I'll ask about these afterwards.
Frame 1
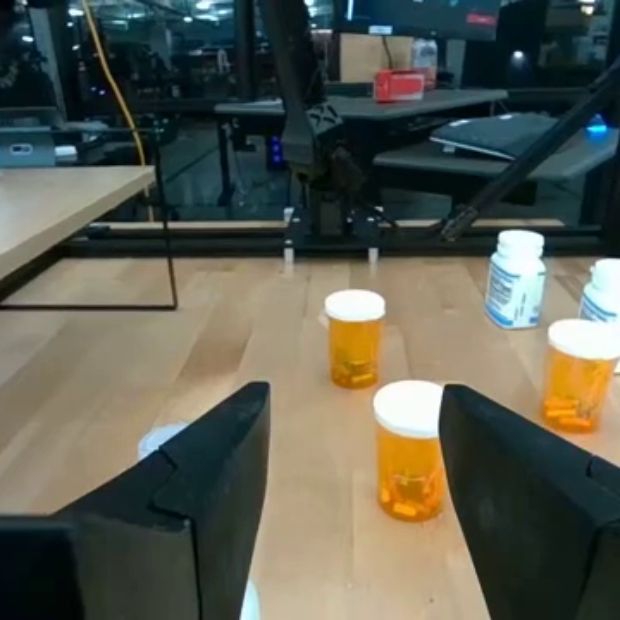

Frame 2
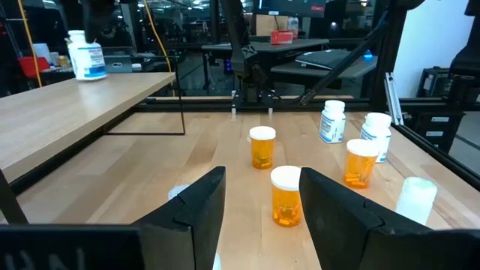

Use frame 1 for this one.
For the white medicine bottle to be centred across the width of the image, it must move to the left.
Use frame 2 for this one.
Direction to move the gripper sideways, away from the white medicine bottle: left.
